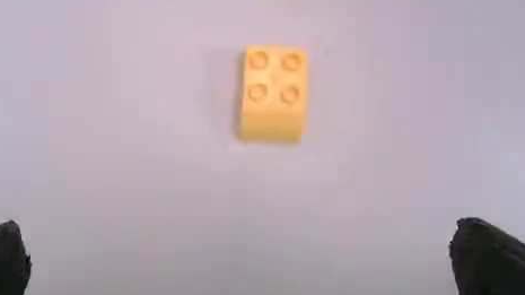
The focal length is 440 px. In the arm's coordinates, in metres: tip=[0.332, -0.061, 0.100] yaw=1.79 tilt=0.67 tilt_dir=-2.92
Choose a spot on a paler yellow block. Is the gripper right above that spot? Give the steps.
Paler yellow block: at (272, 114)
Where the gripper would land: (243, 207)
Offset right in the picture ≈ 0.015 m
Offset up in the picture ≈ 0.045 m
Picture right, in the arm's axes = (cos(yaw), sin(yaw)) = (cos(1.79), sin(1.79)) = (-0.217, 0.976)
Picture up, in the arm's axes = (-sin(yaw), cos(yaw)) = (-0.976, -0.217)
Move = offset right × picture right + offset up × picture up = 0.015 × (-0.217, 0.976) + 0.045 × (-0.976, -0.217) = (-0.047, 0.005) m
Target = tip + move = (0.332, -0.061) + (-0.047, 0.005) = (0.285, -0.056) m
Length of the move = √((-0.047)² + 0.005²) = 0.047 m
Lined up (within 0.02 m)? 0.047 ≥ 0.02, so no
